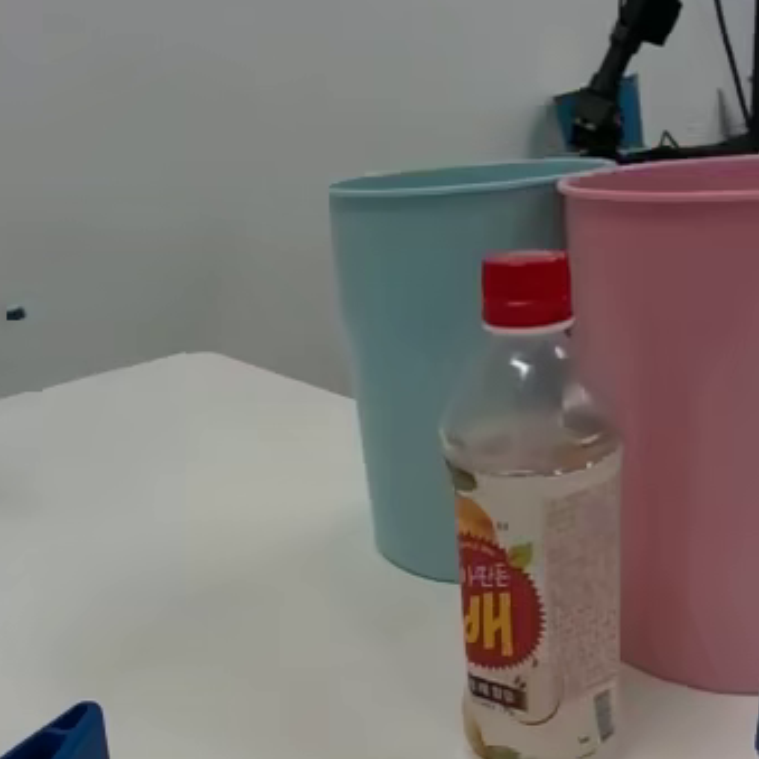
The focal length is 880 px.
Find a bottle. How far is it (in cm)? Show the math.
Location: (529, 531)
Opposite edges: (455, 530), (618, 518)
Apparent size = sqrt((618 - 455)^2 + (530 - 518)^2) = 163 px
Real size ≈ 5.9 cm
Distance = focal length * real size / apparent size = 880 * 5.9 / 163 = 31.9 cm
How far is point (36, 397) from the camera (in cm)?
94.6
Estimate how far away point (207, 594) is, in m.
0.519
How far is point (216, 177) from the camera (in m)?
1.587
